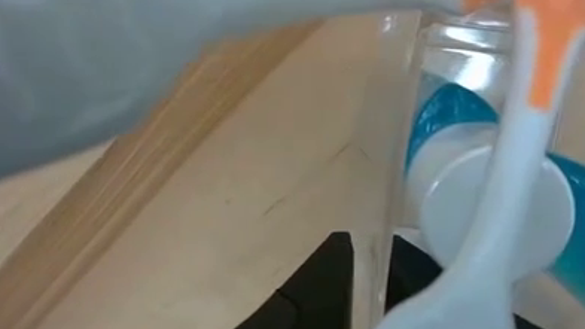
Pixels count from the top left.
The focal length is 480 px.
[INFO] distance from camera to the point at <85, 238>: 0.175m
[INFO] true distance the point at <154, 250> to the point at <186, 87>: 0.060m
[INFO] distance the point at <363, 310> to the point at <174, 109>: 0.099m
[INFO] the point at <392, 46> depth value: 0.154m
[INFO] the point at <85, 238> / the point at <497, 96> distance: 0.151m
